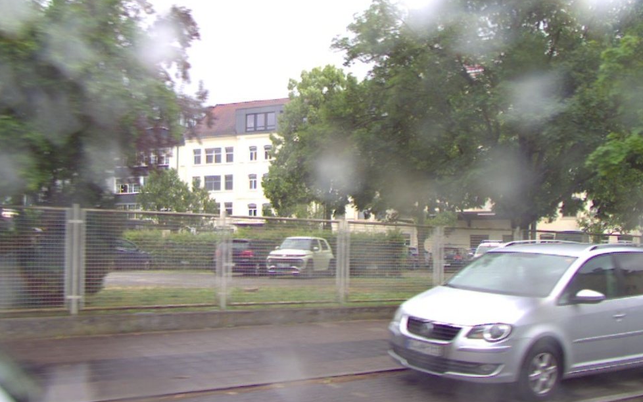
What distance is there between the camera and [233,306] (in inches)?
424

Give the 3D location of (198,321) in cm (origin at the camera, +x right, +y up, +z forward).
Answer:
(-202, -190, 1037)

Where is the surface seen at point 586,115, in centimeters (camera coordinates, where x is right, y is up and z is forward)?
(575, 177, 1523)

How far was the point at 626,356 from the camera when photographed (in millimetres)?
8021

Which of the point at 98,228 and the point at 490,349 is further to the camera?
the point at 98,228

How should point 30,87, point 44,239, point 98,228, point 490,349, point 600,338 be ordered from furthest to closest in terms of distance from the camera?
1. point 98,228
2. point 44,239
3. point 30,87
4. point 600,338
5. point 490,349

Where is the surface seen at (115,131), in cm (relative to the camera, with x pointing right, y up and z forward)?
(-332, 107, 1017)

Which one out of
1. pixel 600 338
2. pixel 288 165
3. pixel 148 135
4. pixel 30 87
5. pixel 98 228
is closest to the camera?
pixel 600 338

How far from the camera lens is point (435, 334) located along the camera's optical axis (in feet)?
23.2

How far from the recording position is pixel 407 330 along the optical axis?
7255mm

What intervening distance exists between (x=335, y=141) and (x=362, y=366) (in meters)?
14.9

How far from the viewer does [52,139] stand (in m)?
9.20

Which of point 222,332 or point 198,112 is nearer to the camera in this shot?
point 222,332

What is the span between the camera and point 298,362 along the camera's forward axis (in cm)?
778

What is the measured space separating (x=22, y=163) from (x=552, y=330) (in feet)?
22.8

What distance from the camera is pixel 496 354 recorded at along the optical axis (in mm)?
6839

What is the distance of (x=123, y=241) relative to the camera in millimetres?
9863

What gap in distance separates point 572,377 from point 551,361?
39.5 inches

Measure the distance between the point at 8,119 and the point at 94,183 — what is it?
9.95 ft

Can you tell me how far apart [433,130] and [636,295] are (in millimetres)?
13020

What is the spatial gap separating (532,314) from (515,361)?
1.77 feet

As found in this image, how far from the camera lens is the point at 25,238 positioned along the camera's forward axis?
418 inches

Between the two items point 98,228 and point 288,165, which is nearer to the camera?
point 98,228
